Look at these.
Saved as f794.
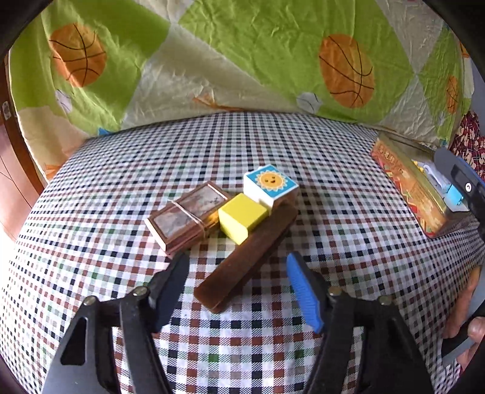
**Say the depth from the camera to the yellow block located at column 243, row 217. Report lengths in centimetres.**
~13.1 cm

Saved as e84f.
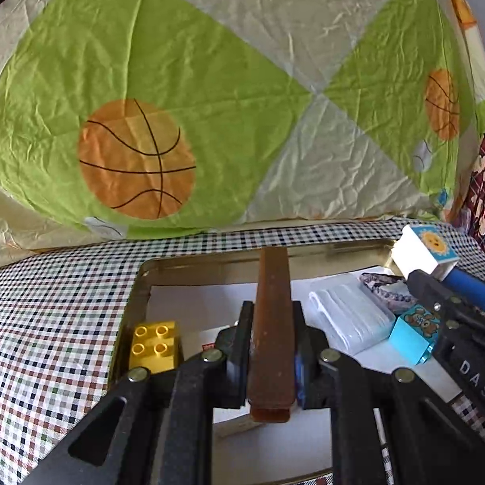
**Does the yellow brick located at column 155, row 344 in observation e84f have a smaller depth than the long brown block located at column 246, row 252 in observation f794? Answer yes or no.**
no

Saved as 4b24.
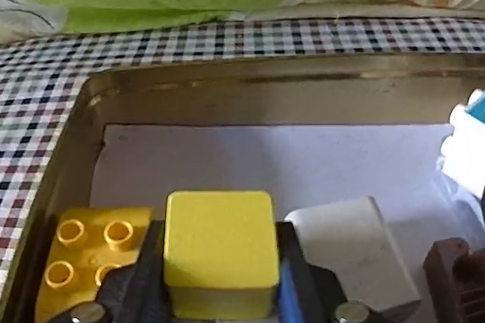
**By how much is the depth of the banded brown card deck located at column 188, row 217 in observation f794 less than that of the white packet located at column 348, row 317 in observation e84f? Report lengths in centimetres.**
5.5 cm

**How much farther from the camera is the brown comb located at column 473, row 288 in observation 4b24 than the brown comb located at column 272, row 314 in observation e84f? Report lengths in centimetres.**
2.5 cm

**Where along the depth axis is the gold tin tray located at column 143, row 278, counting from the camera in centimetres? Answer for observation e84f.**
~20.5 cm

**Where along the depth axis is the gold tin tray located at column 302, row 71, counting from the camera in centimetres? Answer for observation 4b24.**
~18.7 cm

